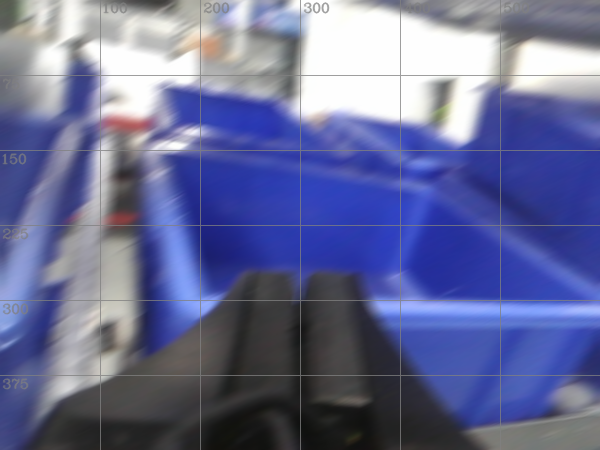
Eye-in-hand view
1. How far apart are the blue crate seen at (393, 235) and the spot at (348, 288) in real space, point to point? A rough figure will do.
0.68 m
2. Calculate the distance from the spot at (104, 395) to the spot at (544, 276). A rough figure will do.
0.61 m
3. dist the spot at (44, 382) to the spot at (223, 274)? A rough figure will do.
0.28 m
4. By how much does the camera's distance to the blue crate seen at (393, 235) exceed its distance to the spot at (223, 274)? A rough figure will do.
0.11 m
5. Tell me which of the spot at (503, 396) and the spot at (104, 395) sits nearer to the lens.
the spot at (104, 395)
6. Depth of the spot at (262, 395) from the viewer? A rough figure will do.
0.07 m
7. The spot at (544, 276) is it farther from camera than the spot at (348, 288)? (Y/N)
Y
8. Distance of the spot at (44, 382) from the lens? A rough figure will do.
0.41 m
